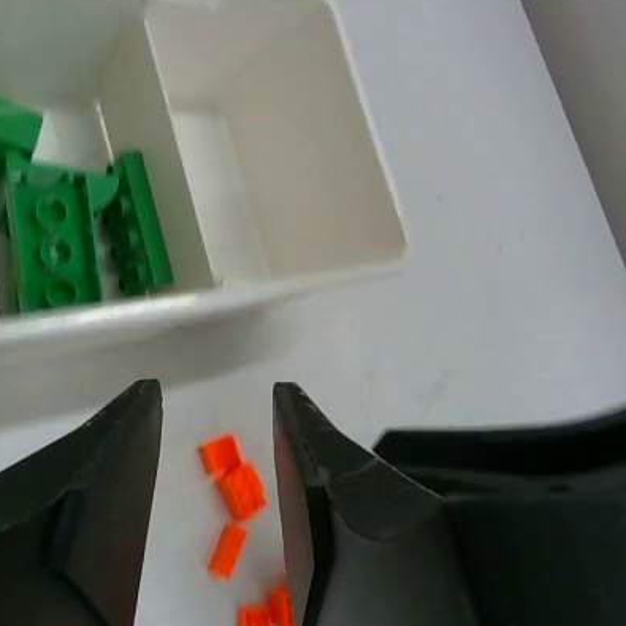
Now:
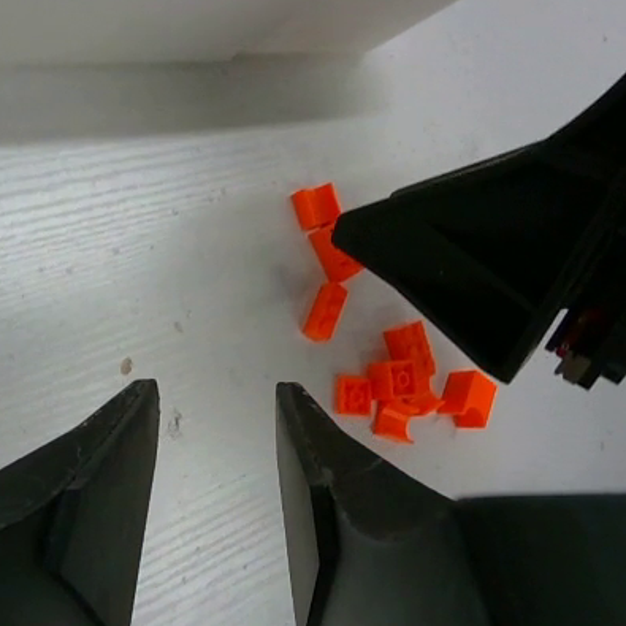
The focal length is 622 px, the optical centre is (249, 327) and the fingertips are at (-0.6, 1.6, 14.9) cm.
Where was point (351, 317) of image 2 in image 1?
[253, 550]
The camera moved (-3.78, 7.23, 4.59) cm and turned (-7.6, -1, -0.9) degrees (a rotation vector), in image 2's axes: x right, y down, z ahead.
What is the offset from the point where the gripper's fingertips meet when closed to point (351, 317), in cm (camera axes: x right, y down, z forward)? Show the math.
In image 1: (253, 550)
Lens distortion: small
Without the rotation = (253, 550) rotated by (7.6, 1, 0.9) degrees = (261, 461)
Disparity in y = 461 − 317 = 144 px
Pixels from centre = 461 − 327 = 134 px
Depth = (focal length × move down − pixels from centre × move ahead) / disparity = (622 × 7.23 − 134 × 4.59) / 144 = (4497.06 − 615.06) / 144 = 3882 / 144 = 27.0 cm
Right of the camera = (x − centre x) × depth / focal length = (351 − 249) × 27.0 / 622 = 4.4 cm
Down from the camera = (y − centre y) × depth / focal length = (317 − 327) × 27.0 / 622 = -0.4 cm
From the fingertips = (right, down, depth) − fingertips = (4.4, -0.4, 27.0) − (-0.6, 1.6, 14.9) = (5.0, -2.0, 12.1) cm
Between the fingers? no
